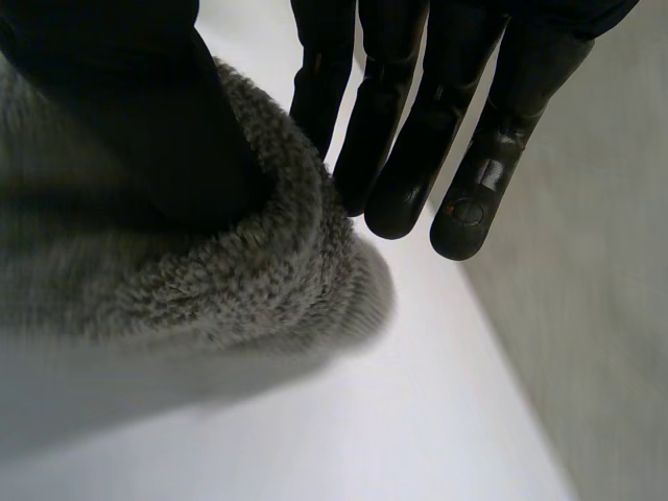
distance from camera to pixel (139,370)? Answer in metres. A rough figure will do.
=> 0.18
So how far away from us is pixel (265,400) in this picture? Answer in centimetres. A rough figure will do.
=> 23
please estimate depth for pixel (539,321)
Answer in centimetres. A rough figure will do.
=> 57
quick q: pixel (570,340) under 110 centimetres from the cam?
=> Yes.
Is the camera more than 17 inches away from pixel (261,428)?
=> No.
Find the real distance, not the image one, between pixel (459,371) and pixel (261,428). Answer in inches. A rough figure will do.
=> 11
